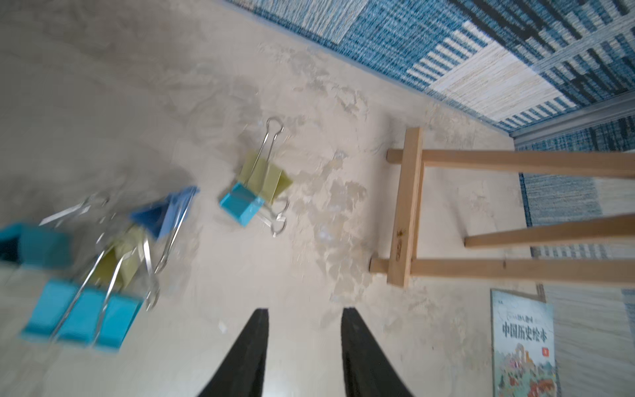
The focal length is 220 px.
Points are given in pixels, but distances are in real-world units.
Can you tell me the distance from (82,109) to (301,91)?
0.679 feet

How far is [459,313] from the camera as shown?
0.349 meters

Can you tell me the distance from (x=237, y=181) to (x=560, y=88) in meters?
0.609

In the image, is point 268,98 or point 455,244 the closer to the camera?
point 268,98

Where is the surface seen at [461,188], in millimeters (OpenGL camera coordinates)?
(281, 7, -405)

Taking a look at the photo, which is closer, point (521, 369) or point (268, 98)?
point (268, 98)

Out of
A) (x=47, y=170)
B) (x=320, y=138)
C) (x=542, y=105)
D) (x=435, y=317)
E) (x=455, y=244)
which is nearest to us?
(x=47, y=170)

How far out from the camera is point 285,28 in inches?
11.37

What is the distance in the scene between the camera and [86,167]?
174mm

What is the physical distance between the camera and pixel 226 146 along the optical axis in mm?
225

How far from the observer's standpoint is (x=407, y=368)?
28.7cm

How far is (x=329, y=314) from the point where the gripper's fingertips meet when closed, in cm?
17.3

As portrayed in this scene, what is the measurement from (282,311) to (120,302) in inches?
5.31

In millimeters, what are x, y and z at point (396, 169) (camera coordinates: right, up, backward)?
(133, 32, -332)

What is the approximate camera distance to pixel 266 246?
0.747ft

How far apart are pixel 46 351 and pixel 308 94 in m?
0.310

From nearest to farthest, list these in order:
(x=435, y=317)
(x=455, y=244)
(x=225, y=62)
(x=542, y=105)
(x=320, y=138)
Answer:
(x=225, y=62) → (x=320, y=138) → (x=435, y=317) → (x=455, y=244) → (x=542, y=105)

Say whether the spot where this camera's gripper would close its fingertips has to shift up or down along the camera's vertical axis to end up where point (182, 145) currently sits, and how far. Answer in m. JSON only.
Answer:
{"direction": "up", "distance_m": 0.091}

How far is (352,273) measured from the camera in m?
0.270

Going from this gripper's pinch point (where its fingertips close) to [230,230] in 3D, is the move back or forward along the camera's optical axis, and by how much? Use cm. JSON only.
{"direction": "forward", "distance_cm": 11.9}

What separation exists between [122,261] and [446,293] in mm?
403

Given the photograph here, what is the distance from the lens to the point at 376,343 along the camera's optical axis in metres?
0.072

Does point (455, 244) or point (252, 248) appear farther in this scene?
point (455, 244)

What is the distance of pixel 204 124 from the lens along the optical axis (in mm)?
219

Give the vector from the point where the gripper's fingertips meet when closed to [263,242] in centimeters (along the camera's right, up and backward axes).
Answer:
(-4.5, 0.3, -13.2)

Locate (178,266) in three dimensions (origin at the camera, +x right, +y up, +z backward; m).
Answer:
(-0.111, -0.060, -0.191)

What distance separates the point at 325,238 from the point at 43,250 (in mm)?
231
